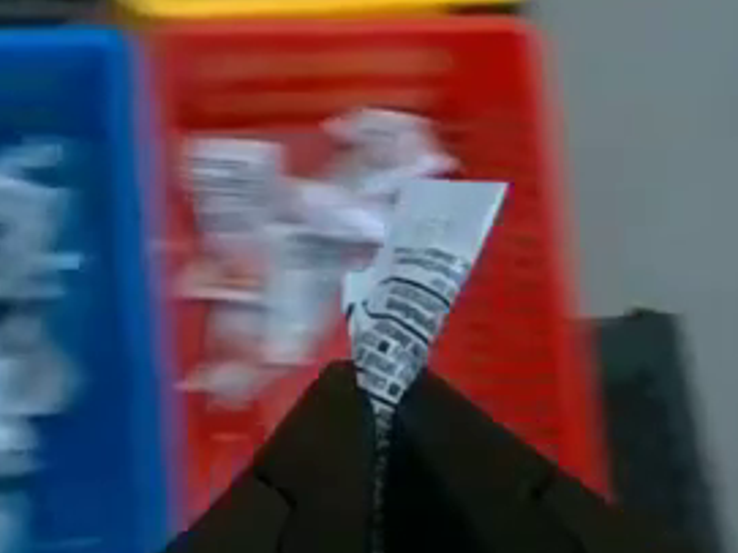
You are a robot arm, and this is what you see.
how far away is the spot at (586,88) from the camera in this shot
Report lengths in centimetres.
Its depth is about 124.0 centimetres.

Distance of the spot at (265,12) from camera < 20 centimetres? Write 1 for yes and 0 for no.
0

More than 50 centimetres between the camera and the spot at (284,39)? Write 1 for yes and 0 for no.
0

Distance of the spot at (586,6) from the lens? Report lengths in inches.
About 49.6 inches.

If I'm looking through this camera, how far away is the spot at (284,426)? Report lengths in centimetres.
8.4 centimetres from the camera.

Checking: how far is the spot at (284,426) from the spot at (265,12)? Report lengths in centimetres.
Looks like 17.6 centimetres.

